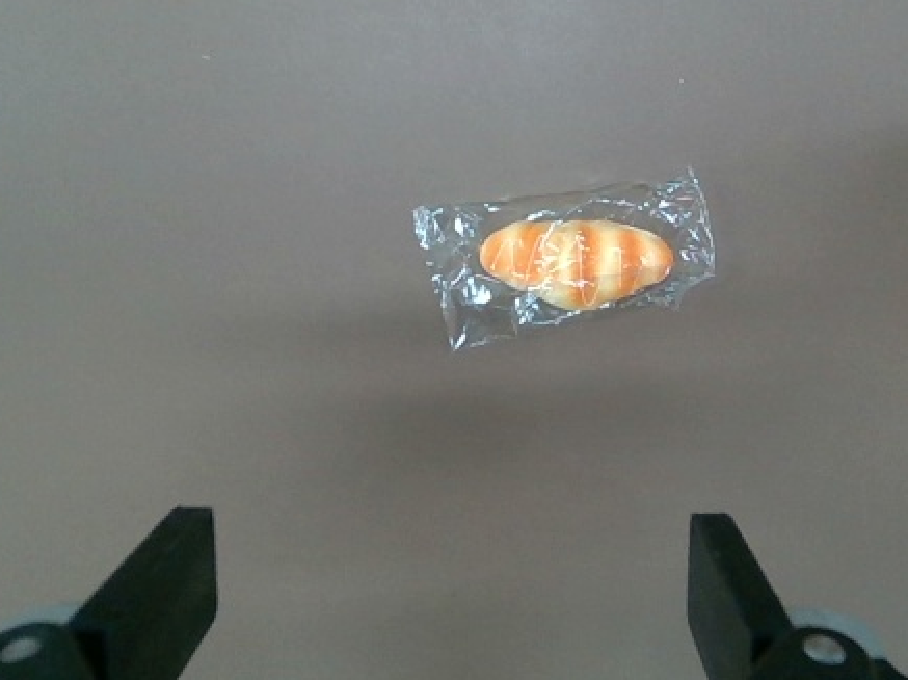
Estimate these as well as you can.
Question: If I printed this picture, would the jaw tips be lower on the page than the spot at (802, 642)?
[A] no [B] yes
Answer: A

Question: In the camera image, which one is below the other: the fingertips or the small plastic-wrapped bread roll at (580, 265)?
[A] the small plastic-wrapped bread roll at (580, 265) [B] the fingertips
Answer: B

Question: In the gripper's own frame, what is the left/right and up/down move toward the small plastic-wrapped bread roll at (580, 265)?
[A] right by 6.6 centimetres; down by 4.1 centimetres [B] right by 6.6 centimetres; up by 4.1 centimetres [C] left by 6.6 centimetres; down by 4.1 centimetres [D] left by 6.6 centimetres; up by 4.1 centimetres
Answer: A

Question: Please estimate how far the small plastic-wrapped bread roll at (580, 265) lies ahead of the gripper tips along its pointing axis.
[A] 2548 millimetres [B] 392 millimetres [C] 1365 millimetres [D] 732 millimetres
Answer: B

